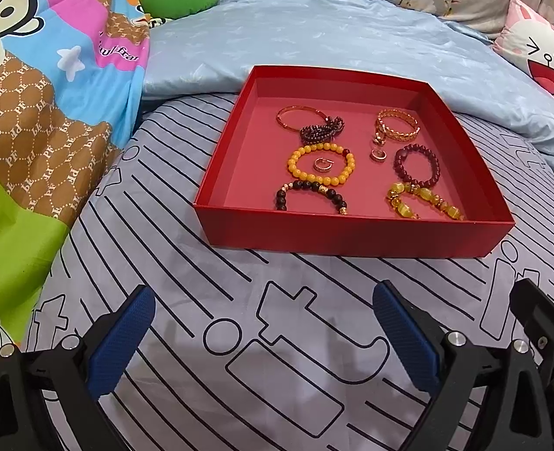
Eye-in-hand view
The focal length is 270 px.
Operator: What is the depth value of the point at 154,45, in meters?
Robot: The point at 154,45 sits about 0.418 m away.
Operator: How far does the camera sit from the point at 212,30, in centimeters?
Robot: The depth is 46.5 cm.
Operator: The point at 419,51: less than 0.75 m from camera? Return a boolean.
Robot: true
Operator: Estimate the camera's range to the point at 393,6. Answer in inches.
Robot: 27.6 in or so.
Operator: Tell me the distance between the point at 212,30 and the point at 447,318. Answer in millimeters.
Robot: Roughly 643 mm in a straight line.
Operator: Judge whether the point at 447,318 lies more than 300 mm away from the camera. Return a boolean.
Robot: false
